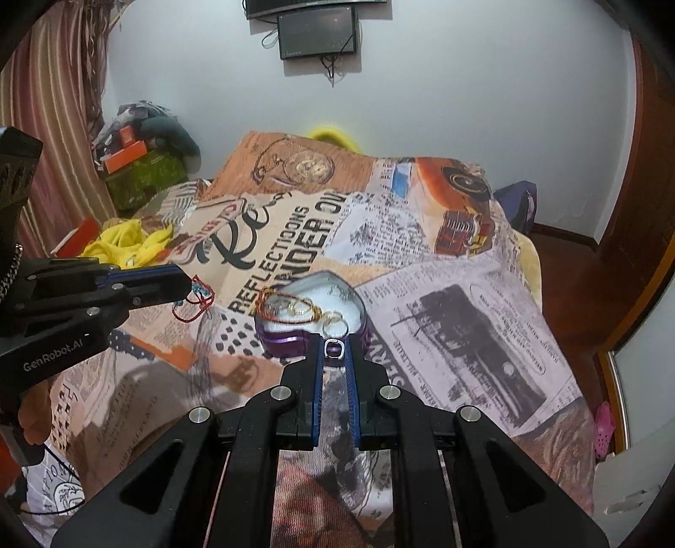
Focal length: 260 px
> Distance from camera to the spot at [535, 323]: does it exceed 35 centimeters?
No
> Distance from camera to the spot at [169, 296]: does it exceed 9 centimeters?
Yes
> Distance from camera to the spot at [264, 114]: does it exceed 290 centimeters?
No
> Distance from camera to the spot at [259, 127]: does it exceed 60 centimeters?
Yes
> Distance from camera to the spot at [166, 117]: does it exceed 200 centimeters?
No
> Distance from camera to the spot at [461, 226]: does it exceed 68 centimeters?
No
